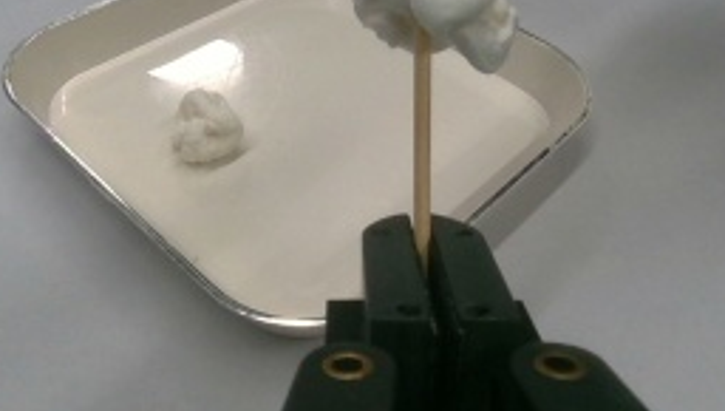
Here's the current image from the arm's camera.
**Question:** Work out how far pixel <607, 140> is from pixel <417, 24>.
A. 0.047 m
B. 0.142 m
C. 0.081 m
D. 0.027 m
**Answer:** B

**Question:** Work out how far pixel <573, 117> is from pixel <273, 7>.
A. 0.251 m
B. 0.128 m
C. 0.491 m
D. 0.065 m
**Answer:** B

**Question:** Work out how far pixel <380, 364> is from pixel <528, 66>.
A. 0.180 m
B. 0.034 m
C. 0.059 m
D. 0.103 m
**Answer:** A

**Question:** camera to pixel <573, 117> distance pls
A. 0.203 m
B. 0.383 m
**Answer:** A

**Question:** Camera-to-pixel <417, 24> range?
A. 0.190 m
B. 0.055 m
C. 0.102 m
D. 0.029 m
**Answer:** C

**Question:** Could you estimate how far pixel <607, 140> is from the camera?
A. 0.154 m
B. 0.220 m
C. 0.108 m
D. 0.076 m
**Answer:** B

